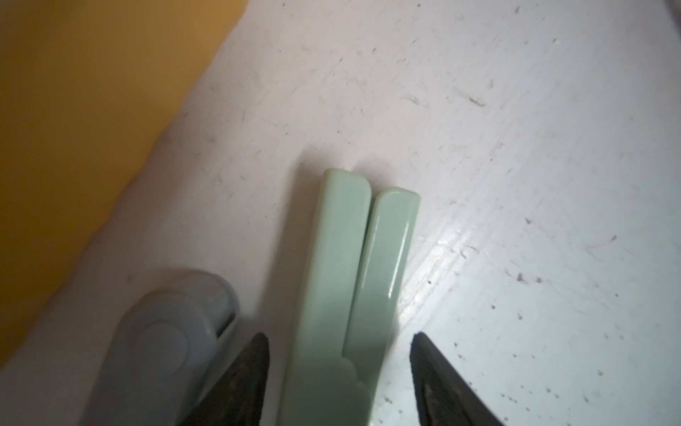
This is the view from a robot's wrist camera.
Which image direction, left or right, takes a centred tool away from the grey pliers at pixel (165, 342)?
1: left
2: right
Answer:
2
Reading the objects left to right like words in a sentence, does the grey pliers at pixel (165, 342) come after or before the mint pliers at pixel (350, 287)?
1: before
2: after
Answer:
1
